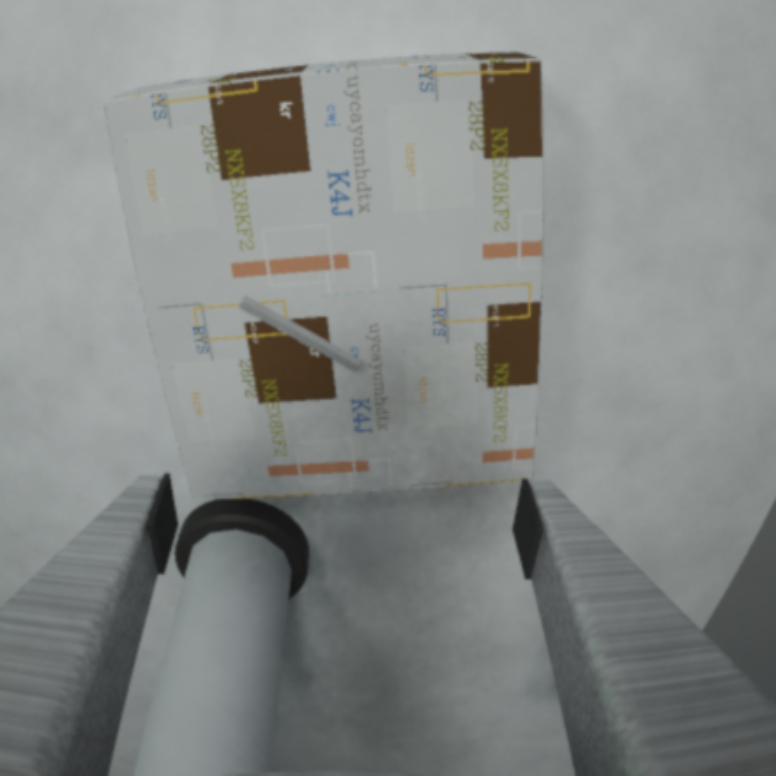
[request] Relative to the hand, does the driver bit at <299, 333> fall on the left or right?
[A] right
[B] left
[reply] [B] left
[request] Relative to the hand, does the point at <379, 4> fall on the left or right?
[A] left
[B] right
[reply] [B] right
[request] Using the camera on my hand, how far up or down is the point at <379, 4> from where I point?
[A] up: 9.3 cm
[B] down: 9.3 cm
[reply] [A] up: 9.3 cm
